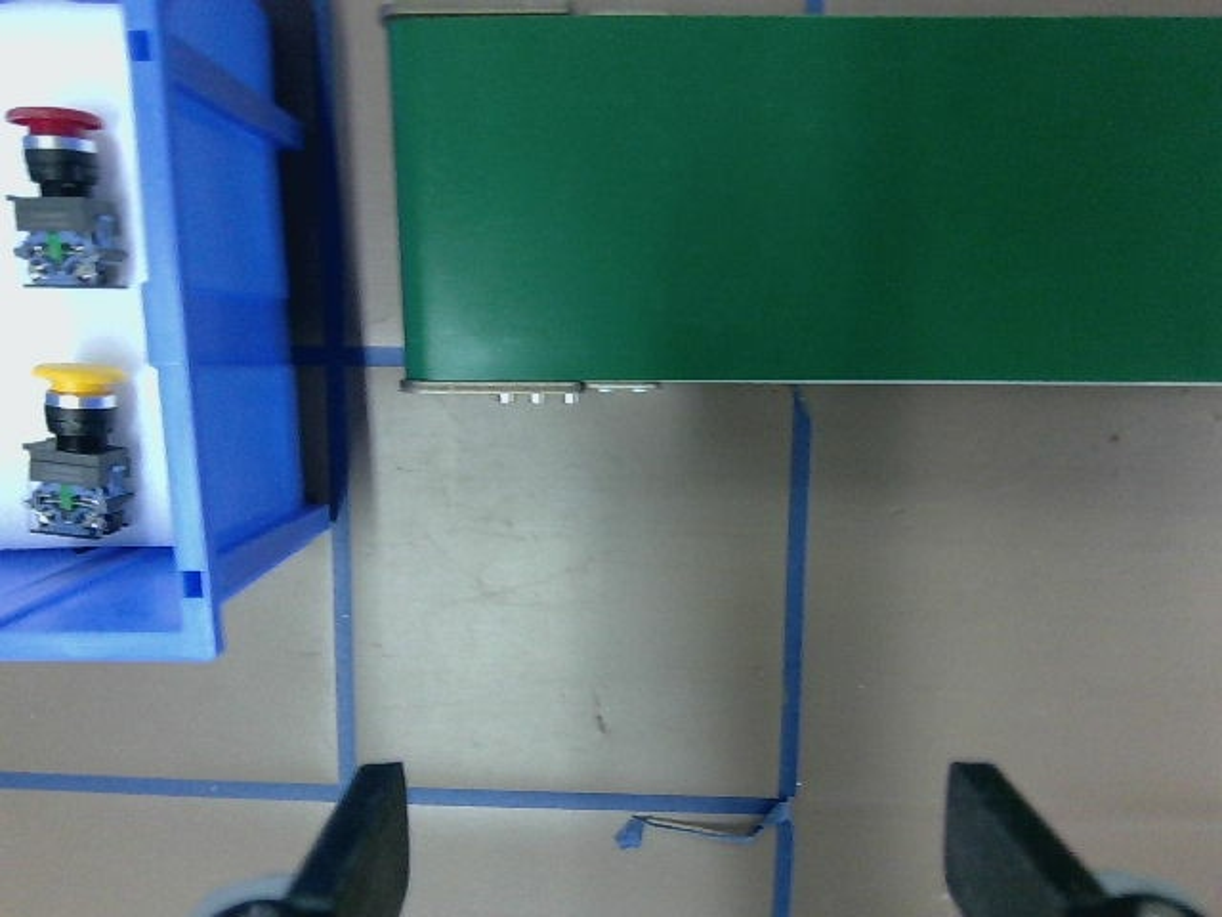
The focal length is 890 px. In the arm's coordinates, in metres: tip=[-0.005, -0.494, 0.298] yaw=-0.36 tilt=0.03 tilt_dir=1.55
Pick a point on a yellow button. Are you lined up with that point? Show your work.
Yellow button: at (69, 377)
Where the gripper would land: (650, 523)
Offset right in the image ≈ -0.265 m
Offset up in the image ≈ 0.081 m
Image right, in the arm's axes = (cos(yaw), sin(yaw)) = (cos(-0.36), sin(-0.36)) = (0.936, -0.352)
Image up, in the arm's axes = (-sin(yaw), cos(yaw)) = (0.352, 0.936)
Move = offset right * image right + offset up * image up = -0.265 * (0.936, -0.352) + 0.081 * (0.352, 0.936) = (-0.220, 0.169) m
Target = tip + move = (-0.005, -0.494) + (-0.220, 0.169) = (-0.225, -0.325) m
Distance to move = sqrt((-0.220)^2 + 0.169^2) = 0.277 m
Lined up (within 0.02 m)? 0.277 >= 0.02, so no
